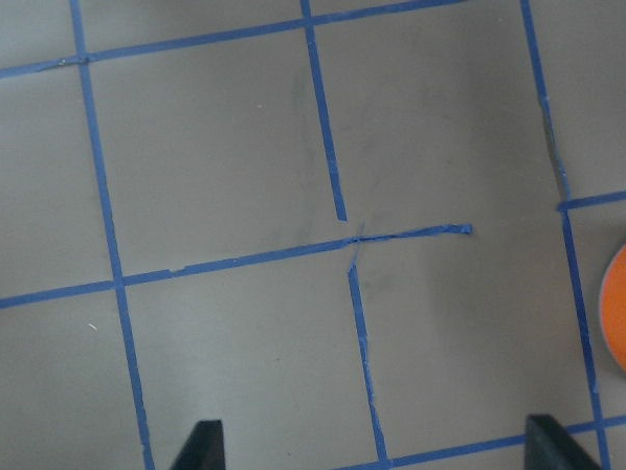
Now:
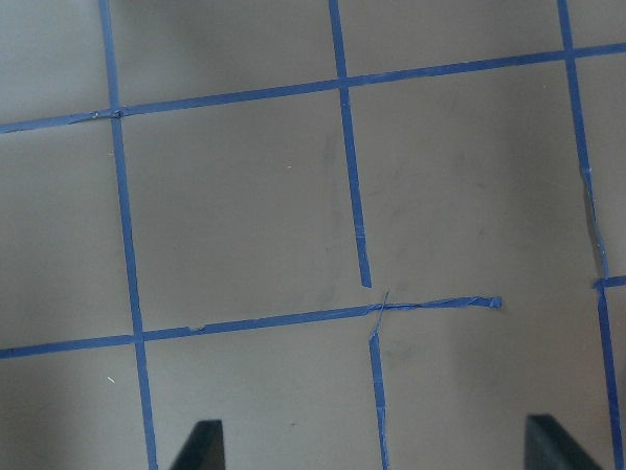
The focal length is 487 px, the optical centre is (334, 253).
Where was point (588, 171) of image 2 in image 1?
[546, 99]
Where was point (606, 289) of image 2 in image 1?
[569, 211]
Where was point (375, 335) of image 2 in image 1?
[353, 267]
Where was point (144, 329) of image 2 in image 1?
[124, 274]
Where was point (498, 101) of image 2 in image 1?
[459, 35]
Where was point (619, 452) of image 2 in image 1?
[591, 369]
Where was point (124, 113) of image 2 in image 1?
[91, 59]
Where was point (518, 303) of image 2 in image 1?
[488, 228]
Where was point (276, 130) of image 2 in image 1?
[246, 70]
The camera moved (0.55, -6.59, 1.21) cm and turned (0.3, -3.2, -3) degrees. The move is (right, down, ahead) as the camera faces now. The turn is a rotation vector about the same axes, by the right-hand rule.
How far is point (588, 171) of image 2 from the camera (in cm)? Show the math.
Match in image 1: (546, 99)
Lens distortion: small
With the camera's turn undone = (546, 99) rotated by (-0.3, 3.2, 3) degrees = (587, 110)
Disparity in y = 110 - 171 = -61 px
Pixels from centre = 110 - 253 = -143 px
Depth = (focal length * move down - pixels from centre * move ahead) / disparity = (487 * (-6.59) - (-143) * 1.21) / (-61) = (-3209.33 - (-173.03)) / (-61) = -3036.3 / (-61) = 49.8 cm
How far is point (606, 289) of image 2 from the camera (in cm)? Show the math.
Match in image 1: (569, 211)
Lens distortion: small
With the camera's turn undone = (569, 211) rotated by (-0.3, 3.2, 3) degrees = (605, 226)
Disparity in y = 226 - 289 = -63 px
Pixels from centre = 226 - 253 = -27 px
Depth = (focal length * move down - pixels from centre * move ahead) / disparity = (487 * (-6.59) - (-27) * 1.21) / (-63) = (-3209.33 - (-32.67)) / (-63) = -3176.66 / (-63) = 50.4 cm
